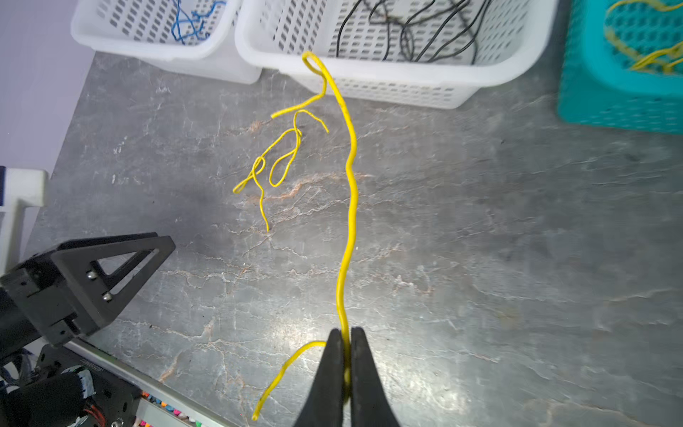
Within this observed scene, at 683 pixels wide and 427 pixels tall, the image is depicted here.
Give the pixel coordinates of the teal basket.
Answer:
(609, 96)

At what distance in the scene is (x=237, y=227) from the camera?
1.057 feet

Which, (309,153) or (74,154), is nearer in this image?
(309,153)

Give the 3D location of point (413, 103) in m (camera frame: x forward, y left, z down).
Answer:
(0.271, -0.077, -0.108)

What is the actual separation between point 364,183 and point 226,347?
0.255 metres

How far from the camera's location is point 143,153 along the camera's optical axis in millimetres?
393

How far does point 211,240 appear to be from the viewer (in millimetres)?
329

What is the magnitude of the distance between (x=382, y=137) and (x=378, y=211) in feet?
0.279

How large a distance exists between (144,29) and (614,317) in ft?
2.204

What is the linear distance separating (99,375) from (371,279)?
0.396 meters

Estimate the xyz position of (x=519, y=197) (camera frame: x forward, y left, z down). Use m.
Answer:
(0.243, -0.177, -0.007)

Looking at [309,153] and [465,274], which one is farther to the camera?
[309,153]

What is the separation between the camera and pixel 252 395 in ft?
0.916

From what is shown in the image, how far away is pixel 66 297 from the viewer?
0.187 metres

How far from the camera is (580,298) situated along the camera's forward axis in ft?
0.714

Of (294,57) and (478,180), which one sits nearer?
(294,57)

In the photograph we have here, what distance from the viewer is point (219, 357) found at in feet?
0.976

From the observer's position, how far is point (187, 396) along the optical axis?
0.985 feet
